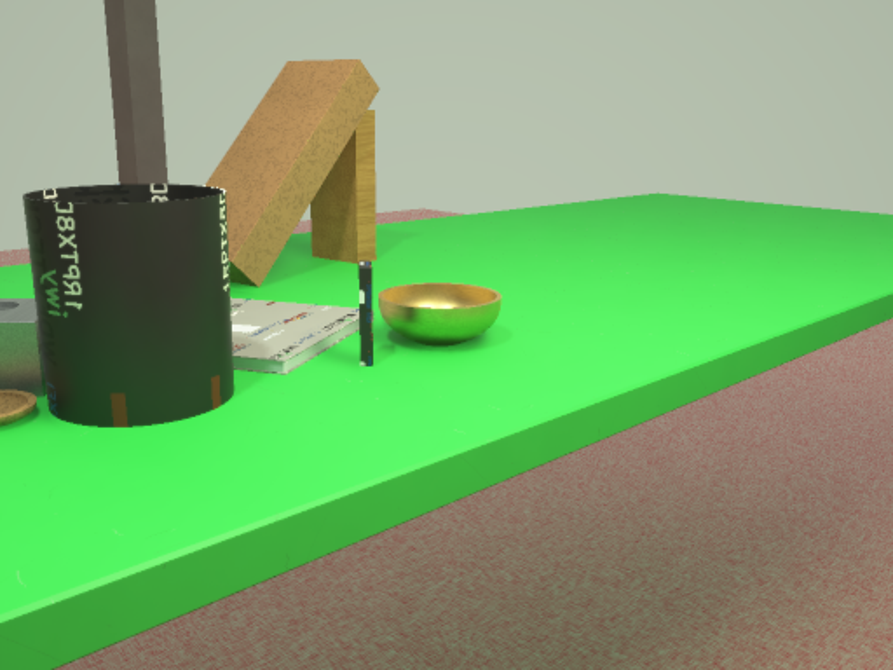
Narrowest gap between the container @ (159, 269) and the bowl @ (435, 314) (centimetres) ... 12.7
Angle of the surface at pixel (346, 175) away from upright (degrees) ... 0
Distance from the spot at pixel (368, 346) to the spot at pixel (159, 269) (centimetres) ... 16.9
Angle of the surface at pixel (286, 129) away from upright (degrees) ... 43
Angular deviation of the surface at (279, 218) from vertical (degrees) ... 0
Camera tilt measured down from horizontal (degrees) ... 15
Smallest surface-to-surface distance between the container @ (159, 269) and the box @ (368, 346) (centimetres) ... 8.8
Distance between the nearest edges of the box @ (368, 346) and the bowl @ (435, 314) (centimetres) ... 2.4
